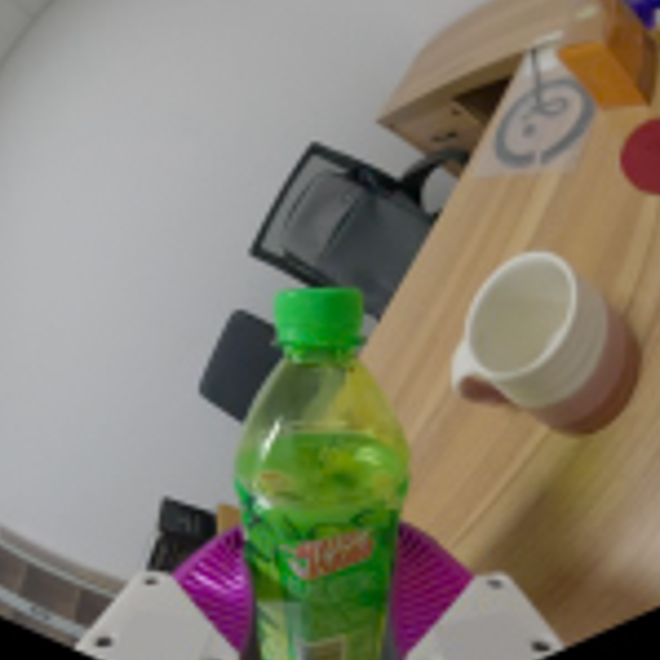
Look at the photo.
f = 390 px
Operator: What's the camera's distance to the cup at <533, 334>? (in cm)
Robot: It's 21.5 centimeters away.
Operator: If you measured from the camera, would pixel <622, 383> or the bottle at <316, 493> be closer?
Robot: The bottle at <316, 493>, it seems.
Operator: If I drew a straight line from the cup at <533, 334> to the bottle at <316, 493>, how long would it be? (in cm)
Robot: My estimate is 18.2 centimeters.
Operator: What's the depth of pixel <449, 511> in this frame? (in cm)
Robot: Close to 25.1 centimeters.
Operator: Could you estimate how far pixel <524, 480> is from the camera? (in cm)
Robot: Pixel <524, 480> sits about 20.8 centimeters away.
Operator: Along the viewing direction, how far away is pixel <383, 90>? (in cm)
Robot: Maybe 140.6 centimeters.
